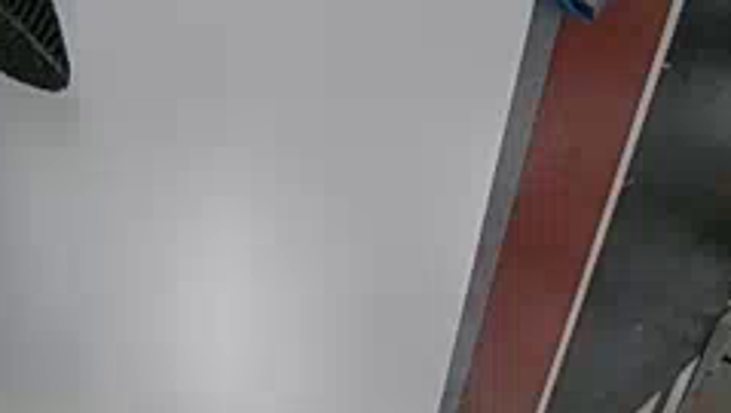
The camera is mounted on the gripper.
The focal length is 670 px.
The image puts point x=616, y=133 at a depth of 2.75 m.
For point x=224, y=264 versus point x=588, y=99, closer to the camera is point x=224, y=264.
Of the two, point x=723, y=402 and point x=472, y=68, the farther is point x=723, y=402.
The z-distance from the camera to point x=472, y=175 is 0.46 m.
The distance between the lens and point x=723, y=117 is 3.78 m.
